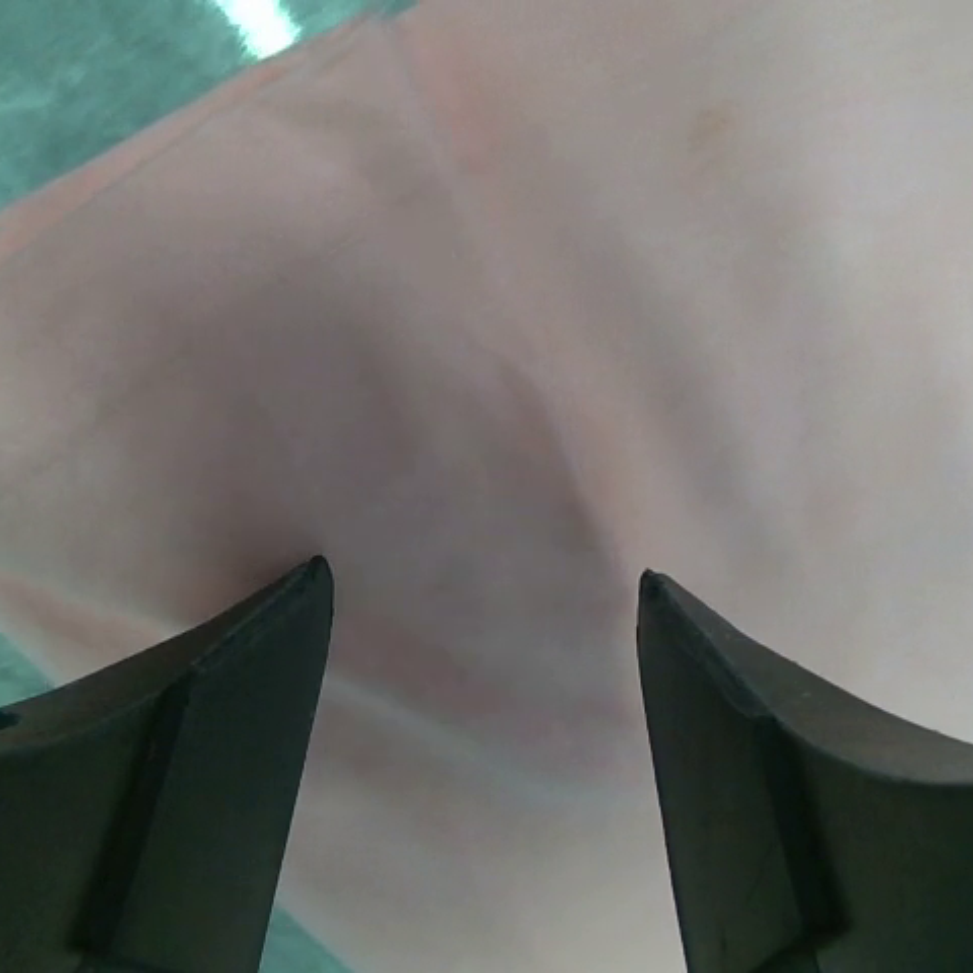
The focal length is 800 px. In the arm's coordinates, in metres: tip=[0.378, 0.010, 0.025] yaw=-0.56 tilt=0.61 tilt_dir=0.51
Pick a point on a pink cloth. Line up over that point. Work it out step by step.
Pink cloth: pixel (680, 305)
Going straight down, the gripper lands at: (461, 552)
Offset right in the picture ≈ 0.044 m
Offset up in the picture ≈ 0.049 m
Picture right, in the arm's axes = (cos(yaw), sin(yaw)) = (cos(-0.56), sin(-0.56)) = (0.847, -0.531)
Picture up, in the arm's axes = (-sin(yaw), cos(yaw)) = (0.531, 0.847)
Move = offset right * picture right + offset up * picture up = 0.044 * (0.847, -0.531) + 0.049 * (0.531, 0.847) = (0.063, 0.018) m
New position = tip + move = (0.378, 0.010) + (0.063, 0.018) = (0.441, 0.028) m
Length of the move = sqrt(0.063^2 + 0.018^2) = 0.066 m
Lined up to begin with (within 0.02 m)? 0.066 >= 0.02, so no
